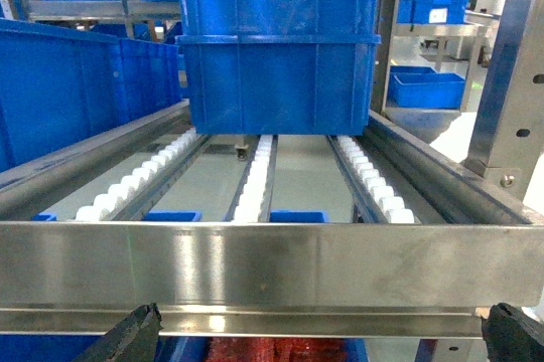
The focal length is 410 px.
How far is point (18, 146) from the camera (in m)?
0.481
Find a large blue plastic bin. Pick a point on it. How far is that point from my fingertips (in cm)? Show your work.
Where the fingertips would meet: at (318, 317), depth ≈ 10.1 cm
Large blue plastic bin: at (221, 4), depth ≈ 65.3 cm
Ahead = object depth - fingertip depth = 65.3 - 10.1 = 55.2 cm
Right of the fingertips ≈ -10.8 cm
Down from the fingertips ≈ -38.3 cm
Total distance = sqrt(ahead^2 + right^2 + down^2) = sqrt(55.2^2 + (-10.8)^2 + (-38.3)^2) = 68.0 cm
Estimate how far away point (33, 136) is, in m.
0.509
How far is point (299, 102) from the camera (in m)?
0.710
